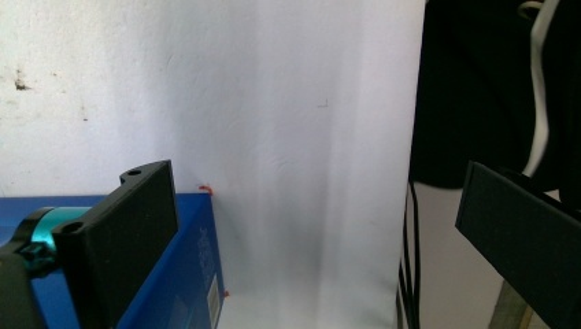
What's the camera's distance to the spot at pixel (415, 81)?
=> 19.1 centimeters
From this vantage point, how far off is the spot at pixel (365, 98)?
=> 19.3 centimeters
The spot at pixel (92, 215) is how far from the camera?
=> 6.3 centimeters
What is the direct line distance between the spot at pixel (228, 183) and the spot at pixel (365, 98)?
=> 11.0 centimeters
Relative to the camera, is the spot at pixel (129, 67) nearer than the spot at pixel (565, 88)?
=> Yes
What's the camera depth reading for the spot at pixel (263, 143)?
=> 20.2 centimeters
